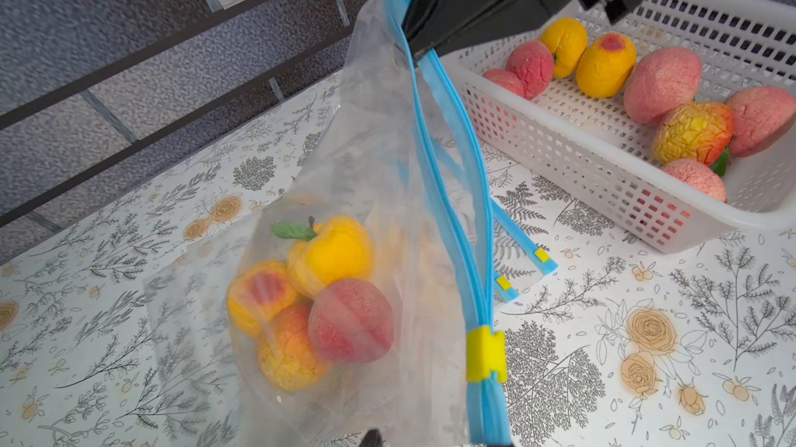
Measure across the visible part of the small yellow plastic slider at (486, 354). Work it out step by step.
Real size ≈ 1.2 cm
Edges: (466, 354), (505, 354)
Size in the image = 505 - 466 = 39 px
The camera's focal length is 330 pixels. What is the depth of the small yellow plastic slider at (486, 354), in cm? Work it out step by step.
Distance from the camera = focal length × real size / size in the image = 330 × 1.2 / 39 = 10.2 cm
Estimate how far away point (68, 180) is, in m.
0.426
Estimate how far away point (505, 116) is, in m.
0.332
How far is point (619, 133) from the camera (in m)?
0.394
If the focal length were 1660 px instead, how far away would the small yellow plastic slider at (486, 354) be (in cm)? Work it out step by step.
Distance from the camera = focal length × real size / size in the image = 1660 × 1.2 / 39 = 51.1 cm
